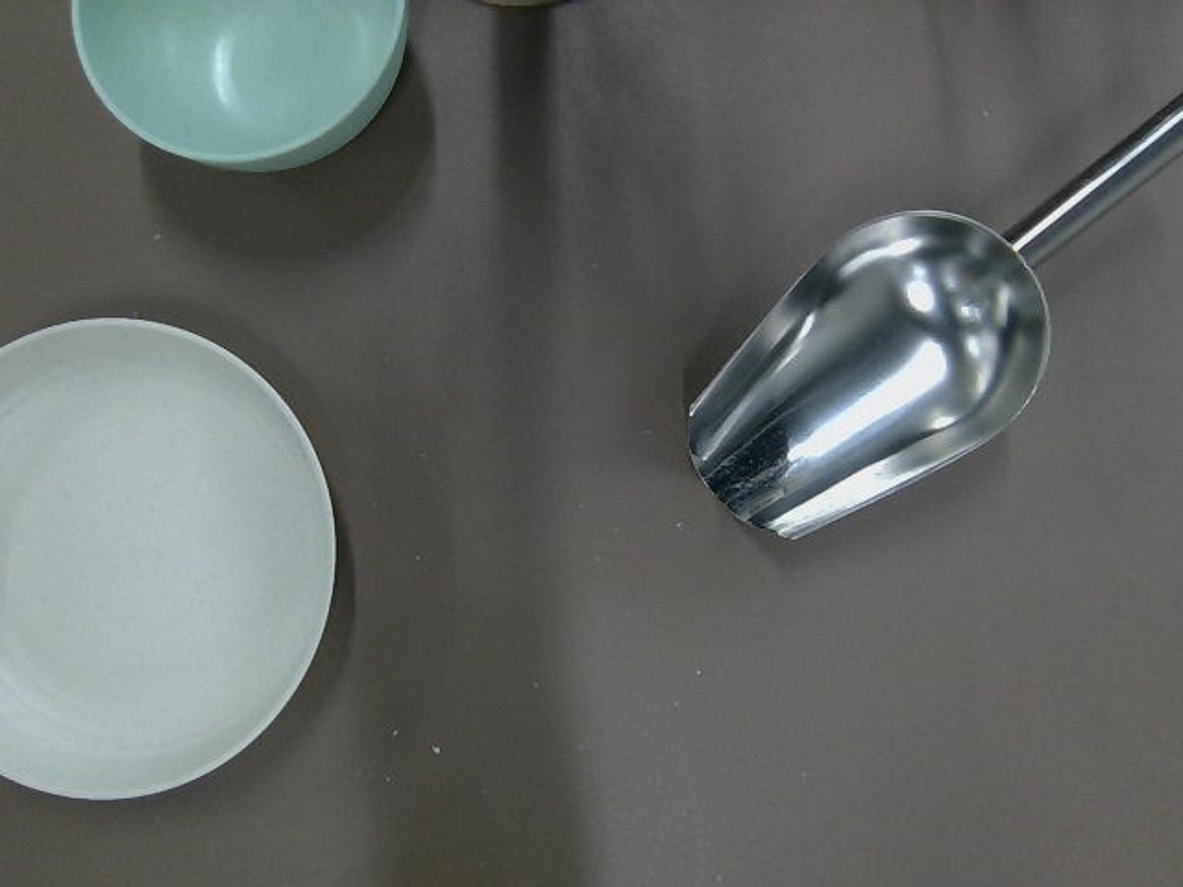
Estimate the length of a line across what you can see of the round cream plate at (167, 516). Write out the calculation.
True span: about 19.5 cm
Edges: (167, 328), (167, 788)
Span in the image = 788 - 328 = 460 px
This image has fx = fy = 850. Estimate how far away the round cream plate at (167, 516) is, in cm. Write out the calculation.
Distance from the camera = focal length * true span / span in the image = 850 * 19.5 / 460 = 36.0 cm
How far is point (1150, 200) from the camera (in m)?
0.368
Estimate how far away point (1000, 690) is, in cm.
36.0
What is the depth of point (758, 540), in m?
0.369
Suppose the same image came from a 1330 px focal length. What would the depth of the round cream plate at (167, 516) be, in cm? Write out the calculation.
Distance from the camera = focal length * true span / span in the image = 1330 * 19.5 / 460 = 56.4 cm
